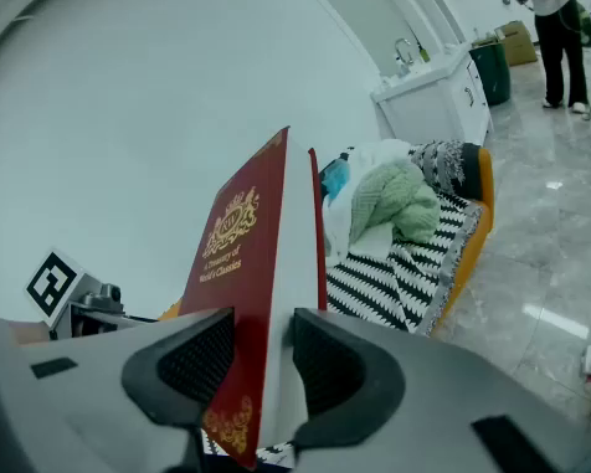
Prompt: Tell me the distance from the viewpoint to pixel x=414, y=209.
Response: 58.7 cm

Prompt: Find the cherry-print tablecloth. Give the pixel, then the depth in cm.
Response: There isn't a cherry-print tablecloth in this view.

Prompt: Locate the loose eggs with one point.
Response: I can't tell, because I don't see any loose eggs.

